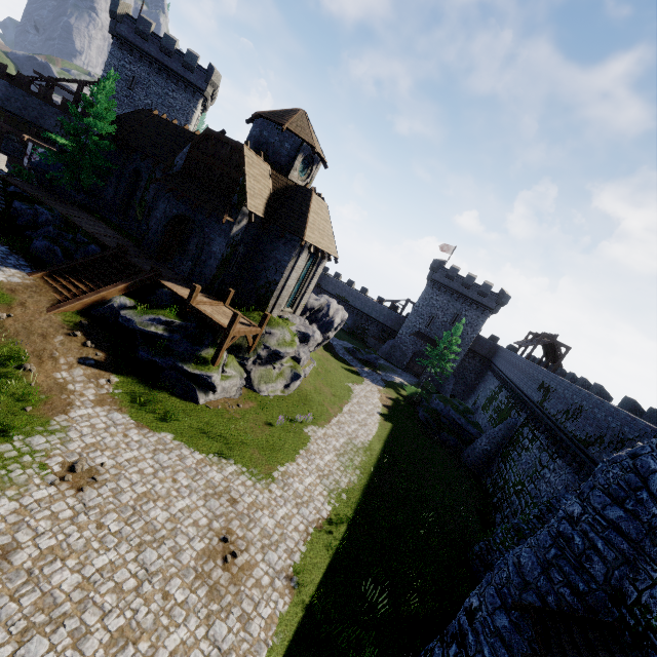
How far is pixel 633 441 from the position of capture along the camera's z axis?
43.7 ft

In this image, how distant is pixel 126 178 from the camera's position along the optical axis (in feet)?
87.4

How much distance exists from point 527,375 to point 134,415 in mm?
30879

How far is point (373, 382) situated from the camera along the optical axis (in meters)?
36.8

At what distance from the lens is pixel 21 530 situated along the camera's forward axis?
849cm

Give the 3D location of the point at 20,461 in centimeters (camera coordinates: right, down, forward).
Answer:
(-941, 406, 1002)

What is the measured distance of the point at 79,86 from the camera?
3912cm

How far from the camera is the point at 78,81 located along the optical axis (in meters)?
38.9

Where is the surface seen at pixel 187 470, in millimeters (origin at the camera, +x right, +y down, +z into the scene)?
(-5499, 5539, 12797)

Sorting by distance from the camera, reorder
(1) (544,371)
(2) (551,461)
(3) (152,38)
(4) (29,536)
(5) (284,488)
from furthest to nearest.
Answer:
(3) (152,38) > (1) (544,371) > (2) (551,461) > (5) (284,488) > (4) (29,536)

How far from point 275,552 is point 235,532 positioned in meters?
1.58

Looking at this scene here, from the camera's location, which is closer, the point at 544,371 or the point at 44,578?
the point at 44,578

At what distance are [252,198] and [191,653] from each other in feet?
65.4

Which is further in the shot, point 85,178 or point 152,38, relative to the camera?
point 152,38

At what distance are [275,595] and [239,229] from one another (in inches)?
714

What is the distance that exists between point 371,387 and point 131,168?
95.1ft

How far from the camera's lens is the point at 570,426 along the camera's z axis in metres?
18.4

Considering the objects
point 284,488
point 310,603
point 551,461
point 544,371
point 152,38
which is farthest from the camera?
point 152,38

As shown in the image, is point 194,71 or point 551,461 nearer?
point 551,461

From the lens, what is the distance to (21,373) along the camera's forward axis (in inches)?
501

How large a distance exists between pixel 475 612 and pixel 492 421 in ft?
88.3

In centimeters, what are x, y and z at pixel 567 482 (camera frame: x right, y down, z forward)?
(1210, 783, 1666)

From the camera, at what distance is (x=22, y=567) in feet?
25.7
